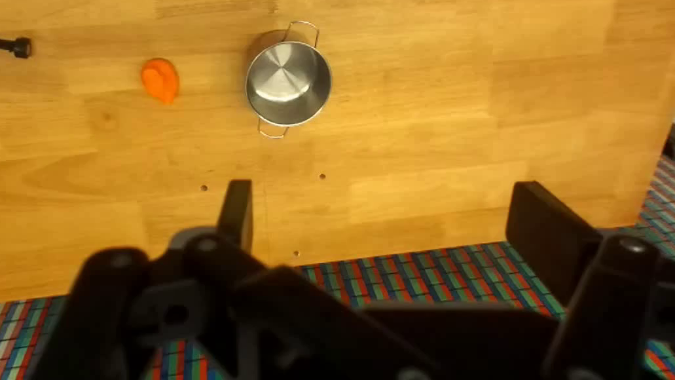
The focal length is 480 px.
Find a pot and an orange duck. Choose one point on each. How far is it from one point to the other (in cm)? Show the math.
Pot: at (289, 84), depth ≈ 58.1 cm
Orange duck: at (160, 80), depth ≈ 52.2 cm
Gap in the image plane ≈ 13.9 cm
Depth gap = 58.1 - 52.2 = 5.9 cm
Distance = √(gap in the image plane² + depth gap²) = √(13.9² + 5.9²) = 15.1 cm
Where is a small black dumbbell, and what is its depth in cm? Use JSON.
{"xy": [2, 44], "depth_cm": 51.0}
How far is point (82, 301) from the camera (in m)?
0.094
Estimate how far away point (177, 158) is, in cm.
61.1
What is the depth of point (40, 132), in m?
0.572
